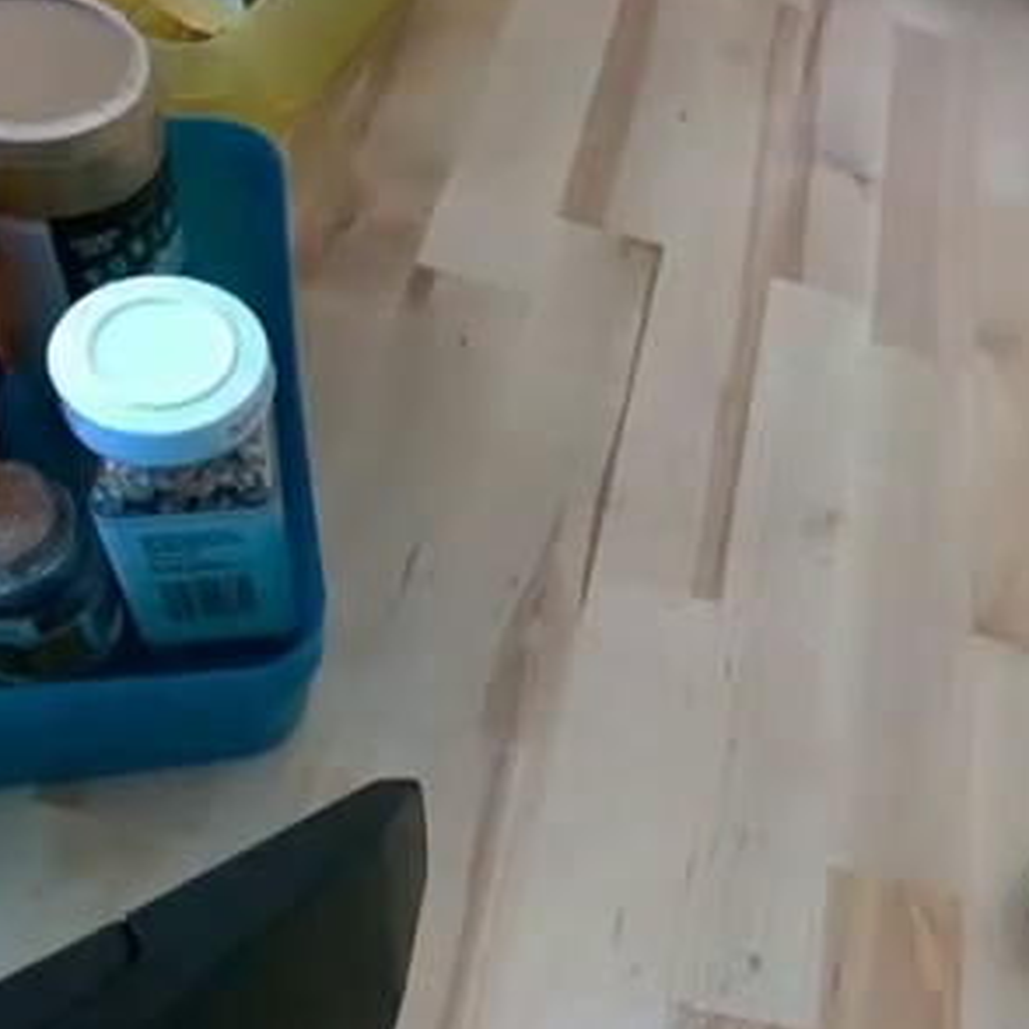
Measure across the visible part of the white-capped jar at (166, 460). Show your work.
True span ~ 3.8 cm
Edge pixels: (96, 466), (274, 452)
Span in pixels = sqrt((274 - 96)**2 + (466 - 452)**2) = 179 px
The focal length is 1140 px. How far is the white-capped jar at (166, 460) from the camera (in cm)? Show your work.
Depth = focal length * true span / span in pixels = 1140 * 3.8 / 179 = 24.2 cm
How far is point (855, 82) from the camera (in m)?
0.527
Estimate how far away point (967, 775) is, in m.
0.364
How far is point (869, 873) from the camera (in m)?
0.341
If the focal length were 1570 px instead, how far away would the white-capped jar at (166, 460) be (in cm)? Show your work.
Depth = focal length * true span / span in pixels = 1570 * 3.8 / 179 = 33.3 cm
